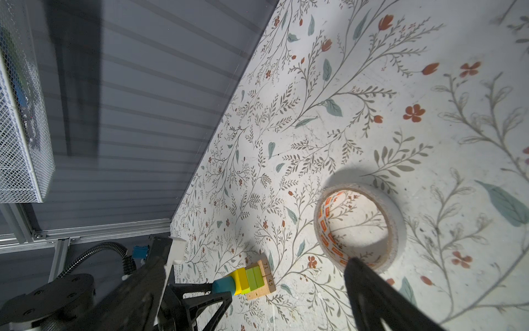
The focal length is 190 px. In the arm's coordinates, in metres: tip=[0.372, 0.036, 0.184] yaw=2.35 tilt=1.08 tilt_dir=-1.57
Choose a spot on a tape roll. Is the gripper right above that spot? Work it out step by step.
Tape roll: at (359, 221)
Spot straight below the gripper: (383, 232)
Gap right in the image ≈ -0.025 m
Gap up in the image ≈ 0.009 m
Image right, in the arm's axes = (cos(yaw), sin(yaw)) = (cos(2.35), sin(2.35)) = (-0.703, 0.711)
Image up, in the arm's axes = (-sin(yaw), cos(yaw)) = (-0.711, -0.703)
Move = gap right · image right + gap up · image up = -0.025 · (-0.703, 0.711) + 0.009 · (-0.711, -0.703) = (0.011, -0.024) m
Target = tip + move = (0.372, 0.036) + (0.011, -0.024) = (0.383, 0.012) m
Length of the move = √(0.011² + (-0.024)²) = 0.026 m
Lined up (within 0.02 m)? 0.026 ≥ 0.02, so no
